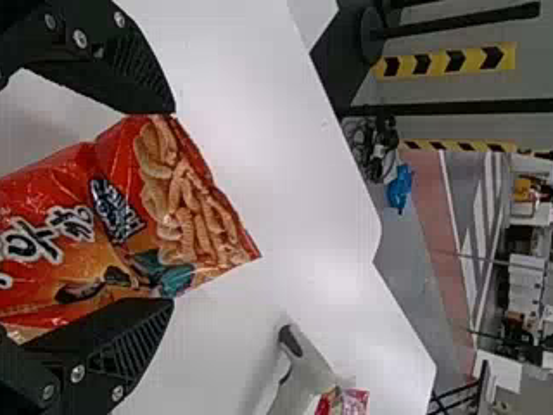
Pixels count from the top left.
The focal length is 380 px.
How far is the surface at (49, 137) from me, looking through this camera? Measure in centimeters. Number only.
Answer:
26.8
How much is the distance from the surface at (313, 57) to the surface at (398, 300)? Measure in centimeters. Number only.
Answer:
227.8
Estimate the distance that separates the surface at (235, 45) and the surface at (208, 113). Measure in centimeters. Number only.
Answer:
8.0
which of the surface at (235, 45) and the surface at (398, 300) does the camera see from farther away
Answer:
surface at (398, 300)
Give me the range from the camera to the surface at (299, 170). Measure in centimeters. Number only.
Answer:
50.1
